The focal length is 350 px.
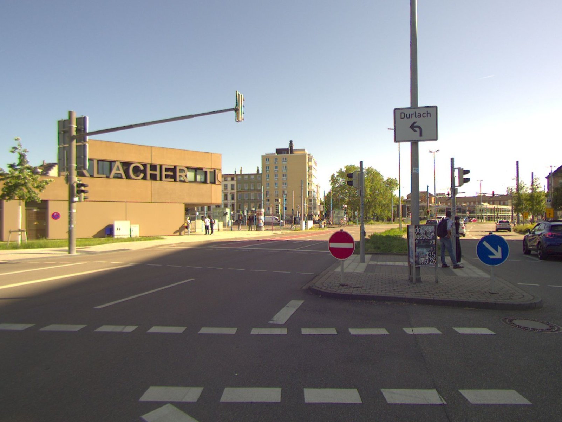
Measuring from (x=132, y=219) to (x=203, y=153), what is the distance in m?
8.52

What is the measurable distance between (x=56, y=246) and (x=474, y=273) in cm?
1841

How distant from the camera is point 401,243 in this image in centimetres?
1731

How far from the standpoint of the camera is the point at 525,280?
8221 mm

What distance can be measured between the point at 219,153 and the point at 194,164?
107 inches

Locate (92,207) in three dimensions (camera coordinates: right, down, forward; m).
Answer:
(-14.77, -0.26, 28.05)

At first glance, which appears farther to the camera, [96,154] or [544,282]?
[96,154]

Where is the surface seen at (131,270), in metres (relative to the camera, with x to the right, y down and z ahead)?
(-3.94, 1.51, 9.38)

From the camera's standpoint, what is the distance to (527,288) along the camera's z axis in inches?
280

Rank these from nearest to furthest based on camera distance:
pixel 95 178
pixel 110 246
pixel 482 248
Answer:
1. pixel 482 248
2. pixel 110 246
3. pixel 95 178

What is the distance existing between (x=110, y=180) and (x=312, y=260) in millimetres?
22689

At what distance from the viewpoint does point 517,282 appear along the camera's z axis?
7.91 meters

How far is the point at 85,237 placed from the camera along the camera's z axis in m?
23.6

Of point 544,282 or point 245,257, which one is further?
point 245,257

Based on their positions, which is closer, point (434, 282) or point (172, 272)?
point (434, 282)

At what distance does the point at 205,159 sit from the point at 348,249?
91.1 ft

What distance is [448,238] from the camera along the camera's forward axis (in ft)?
35.5

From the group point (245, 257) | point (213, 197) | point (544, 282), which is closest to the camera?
point (544, 282)

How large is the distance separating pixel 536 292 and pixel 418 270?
3157 millimetres

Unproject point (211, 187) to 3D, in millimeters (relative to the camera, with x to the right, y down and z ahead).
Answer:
(-6546, -2127, 33411)

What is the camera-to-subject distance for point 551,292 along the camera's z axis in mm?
6851

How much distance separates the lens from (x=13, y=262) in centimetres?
1160

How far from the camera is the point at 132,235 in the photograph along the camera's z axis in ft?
78.3
